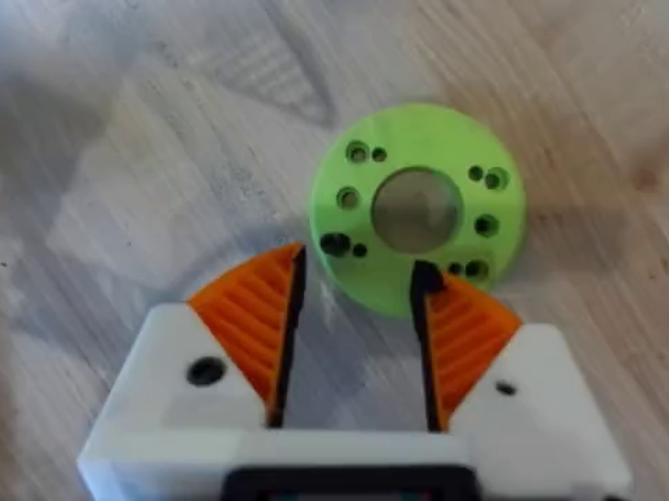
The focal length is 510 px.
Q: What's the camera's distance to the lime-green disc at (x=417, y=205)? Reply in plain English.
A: The distance between the lens and the lime-green disc at (x=417, y=205) is 0.223 meters.
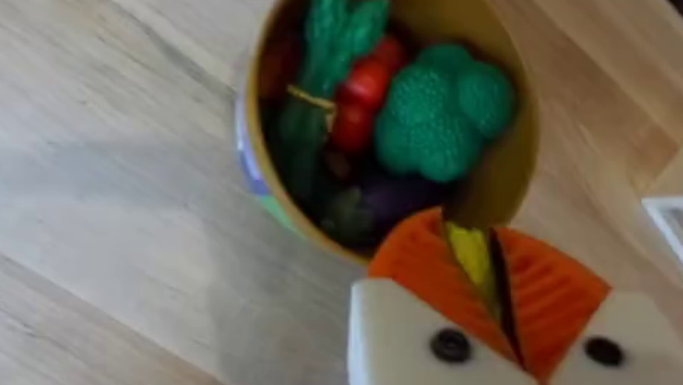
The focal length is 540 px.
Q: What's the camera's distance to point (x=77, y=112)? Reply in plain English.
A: The distance between the lens and point (x=77, y=112) is 0.281 meters.
